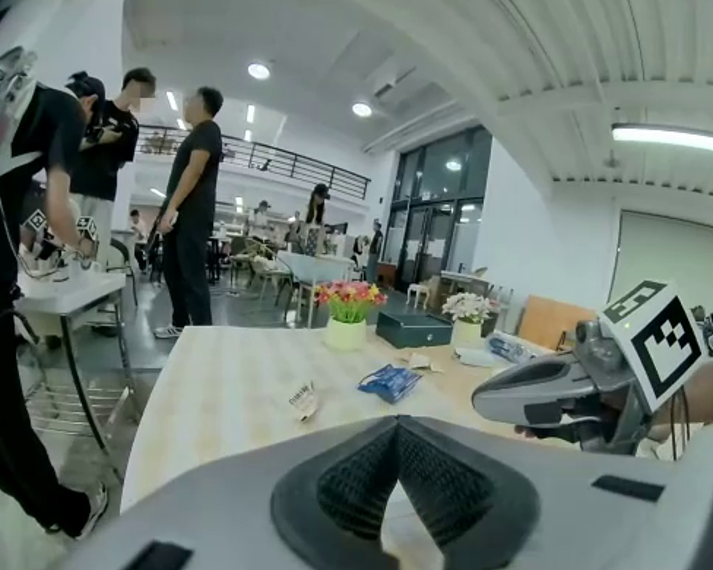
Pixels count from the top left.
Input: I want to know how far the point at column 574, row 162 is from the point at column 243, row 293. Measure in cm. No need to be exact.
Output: 491 cm.
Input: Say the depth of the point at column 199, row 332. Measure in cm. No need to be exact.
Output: 54 cm.
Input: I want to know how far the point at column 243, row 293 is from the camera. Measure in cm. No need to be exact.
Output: 315 cm.
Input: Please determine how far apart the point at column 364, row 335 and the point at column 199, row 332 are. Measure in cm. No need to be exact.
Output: 46 cm.
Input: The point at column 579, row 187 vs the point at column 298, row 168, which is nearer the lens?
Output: The point at column 579, row 187.
